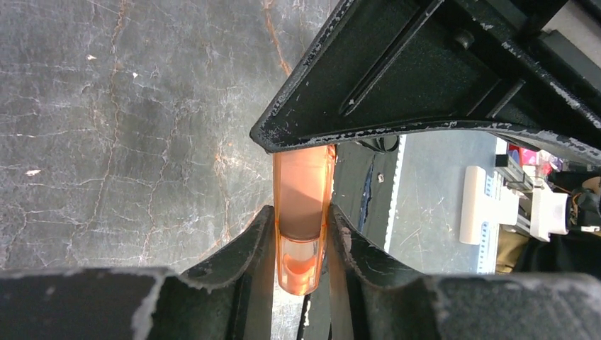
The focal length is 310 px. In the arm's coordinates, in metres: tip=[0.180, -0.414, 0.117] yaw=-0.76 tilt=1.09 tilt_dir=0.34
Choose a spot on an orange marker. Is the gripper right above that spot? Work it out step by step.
Orange marker: pixel (303, 166)
Where the gripper would land: (208, 198)
Offset right in the picture ≈ -0.014 m (measured in the arm's xy plane; from this camera angle, the point appears right of the landing spot)
Offset up in the picture ≈ 0.019 m
Picture right, in the arm's axes = (cos(yaw), sin(yaw)) = (cos(-0.76), sin(-0.76)) = (0.725, -0.689)
Picture up, in the arm's axes = (-sin(yaw), cos(yaw)) = (0.689, 0.725)
Move = offset right · picture right + offset up · picture up = -0.014 · (0.725, -0.689) + 0.019 · (0.689, 0.725) = (0.003, 0.023) m
New position = tip + move = (0.180, -0.414) + (0.003, 0.023) = (0.183, -0.391) m
Length of the move = √(0.003² + 0.023²) = 0.023 m
Lined up (within 0.02 m)? 0.023 ≥ 0.02, so no
